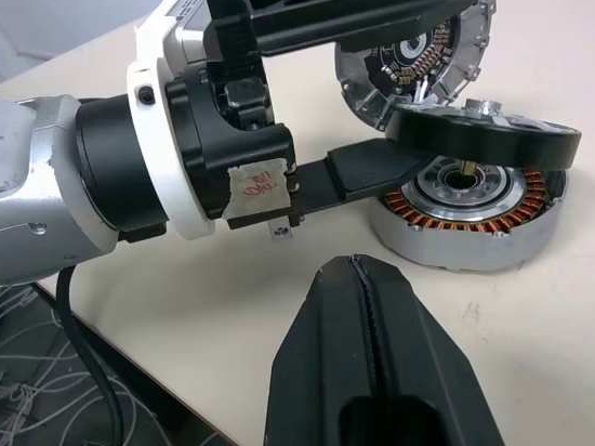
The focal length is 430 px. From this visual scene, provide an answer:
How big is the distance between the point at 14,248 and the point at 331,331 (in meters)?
0.114

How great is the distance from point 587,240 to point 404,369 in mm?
184

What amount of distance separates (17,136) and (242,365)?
12.1 cm

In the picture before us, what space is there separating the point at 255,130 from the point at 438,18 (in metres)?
0.068

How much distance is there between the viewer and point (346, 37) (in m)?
0.130

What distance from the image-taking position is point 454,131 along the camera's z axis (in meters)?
0.156

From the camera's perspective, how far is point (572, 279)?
186 millimetres

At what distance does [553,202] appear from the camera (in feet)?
0.602

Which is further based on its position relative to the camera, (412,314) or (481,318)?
(481,318)

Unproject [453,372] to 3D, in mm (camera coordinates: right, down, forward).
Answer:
(23, 23, 64)

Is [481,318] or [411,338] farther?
[481,318]

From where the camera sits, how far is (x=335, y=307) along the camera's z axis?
7.2 centimetres

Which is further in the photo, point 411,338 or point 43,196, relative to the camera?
point 43,196

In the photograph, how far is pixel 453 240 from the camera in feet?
0.616

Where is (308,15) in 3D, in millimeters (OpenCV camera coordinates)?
(3, -60, 124)

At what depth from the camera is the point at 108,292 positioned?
9.25 inches

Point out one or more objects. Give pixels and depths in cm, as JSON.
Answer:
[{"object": "spoked rotor", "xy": [487, 141], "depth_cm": 15.2}, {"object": "motor housing", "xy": [470, 213], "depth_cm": 19.1}]

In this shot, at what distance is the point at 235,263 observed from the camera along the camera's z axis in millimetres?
229
